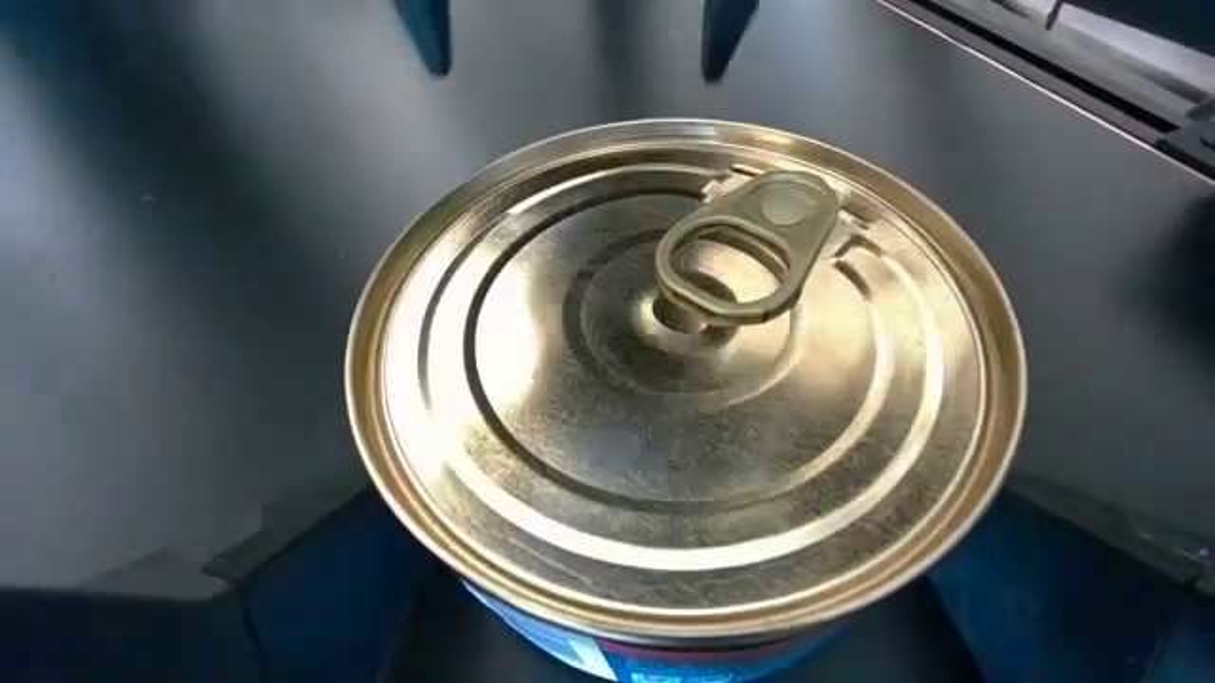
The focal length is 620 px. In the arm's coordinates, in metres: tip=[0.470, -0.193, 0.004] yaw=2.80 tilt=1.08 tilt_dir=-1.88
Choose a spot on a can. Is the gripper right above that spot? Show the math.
Can: at (686, 353)
Going straight down, the gripper lands at: (669, 455)
Offset right in the picture ≈ 0.001 m
Offset up in the picture ≈ -0.006 m (measured in the arm's xy plane; from this camera angle, the point appears above the landing spot)
Picture right, in the arm's axes = (cos(yaw), sin(yaw)) = (cos(2.80), sin(2.80)) = (-0.942, 0.335)
Picture up, in the arm's axes = (-sin(yaw), cos(yaw)) = (-0.335, -0.942)
Move = offset right × picture right + offset up × picture up = 0.001 × (-0.942, 0.335) + (-0.006) × (-0.335, -0.942) = (0.001, 0.006) m
Goal = tip + move = (0.470, -0.193) + (0.001, 0.006) = (0.471, -0.187) m
Length of the move = √(0.001² + 0.006²) = 0.006 m
Lined up (within 0.02 m)? 0.006 < 0.02, so yes
